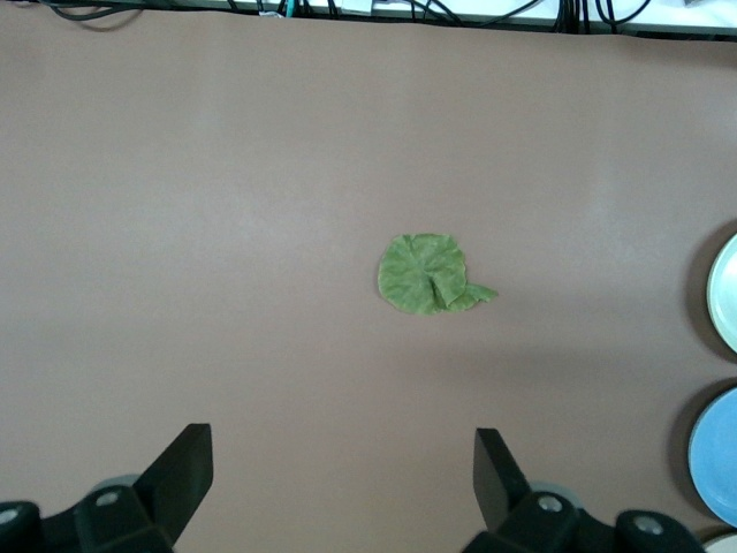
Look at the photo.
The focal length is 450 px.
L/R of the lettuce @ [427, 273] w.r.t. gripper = right
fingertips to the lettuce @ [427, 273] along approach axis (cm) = 41.4
